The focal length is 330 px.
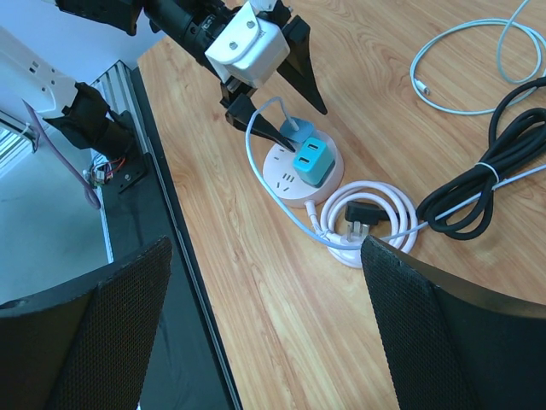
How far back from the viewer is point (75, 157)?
72.3 cm

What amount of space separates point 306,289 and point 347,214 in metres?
0.099

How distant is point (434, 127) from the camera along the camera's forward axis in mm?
383

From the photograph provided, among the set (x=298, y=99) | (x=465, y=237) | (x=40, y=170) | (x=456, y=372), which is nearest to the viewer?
(x=456, y=372)

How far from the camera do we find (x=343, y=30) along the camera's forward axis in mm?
511

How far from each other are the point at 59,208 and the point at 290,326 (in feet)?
1.839

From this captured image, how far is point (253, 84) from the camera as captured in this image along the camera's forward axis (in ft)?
0.836

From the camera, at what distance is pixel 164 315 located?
447 mm

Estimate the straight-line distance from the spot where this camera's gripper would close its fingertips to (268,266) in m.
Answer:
0.266

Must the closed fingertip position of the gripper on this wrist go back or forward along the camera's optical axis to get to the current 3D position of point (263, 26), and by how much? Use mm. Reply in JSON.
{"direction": "forward", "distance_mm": 85}

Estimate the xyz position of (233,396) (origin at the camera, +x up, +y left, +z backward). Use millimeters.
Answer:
(-217, 40, -368)

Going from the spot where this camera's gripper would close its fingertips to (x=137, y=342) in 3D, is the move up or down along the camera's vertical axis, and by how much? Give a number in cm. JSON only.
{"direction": "down", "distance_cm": 2.7}

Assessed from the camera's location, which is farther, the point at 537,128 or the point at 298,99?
the point at 298,99

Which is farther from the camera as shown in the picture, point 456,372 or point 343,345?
point 343,345

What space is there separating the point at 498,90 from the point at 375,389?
0.345m

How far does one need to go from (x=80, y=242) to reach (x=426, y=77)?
2.021 feet

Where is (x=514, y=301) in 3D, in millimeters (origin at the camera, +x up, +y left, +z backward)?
(-24, -60, -80)

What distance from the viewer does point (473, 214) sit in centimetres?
29.0

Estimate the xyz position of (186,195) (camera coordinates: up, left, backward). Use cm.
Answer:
(1.3, 13.1, -52.4)

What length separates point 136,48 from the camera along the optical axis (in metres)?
0.810

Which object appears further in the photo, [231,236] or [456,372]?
[231,236]

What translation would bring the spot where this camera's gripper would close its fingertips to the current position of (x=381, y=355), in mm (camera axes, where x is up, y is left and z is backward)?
(-127, -110, -168)

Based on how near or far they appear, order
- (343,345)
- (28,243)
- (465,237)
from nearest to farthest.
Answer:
1. (465,237)
2. (343,345)
3. (28,243)

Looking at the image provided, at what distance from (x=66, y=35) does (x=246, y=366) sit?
2.596 feet

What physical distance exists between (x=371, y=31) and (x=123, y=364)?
1.729ft

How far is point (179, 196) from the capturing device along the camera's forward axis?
20.85 inches

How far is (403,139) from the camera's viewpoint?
0.394 m
